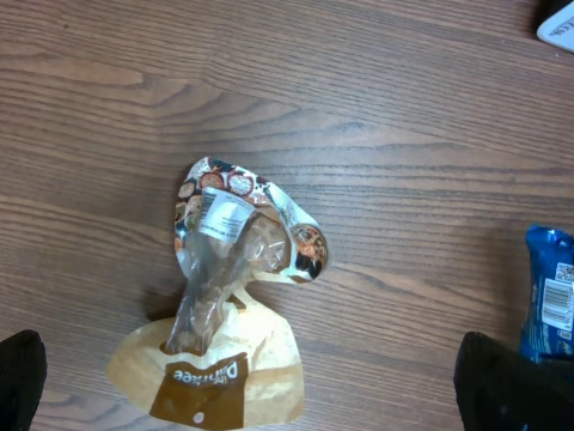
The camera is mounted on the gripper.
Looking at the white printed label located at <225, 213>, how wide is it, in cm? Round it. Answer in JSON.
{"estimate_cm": 3}
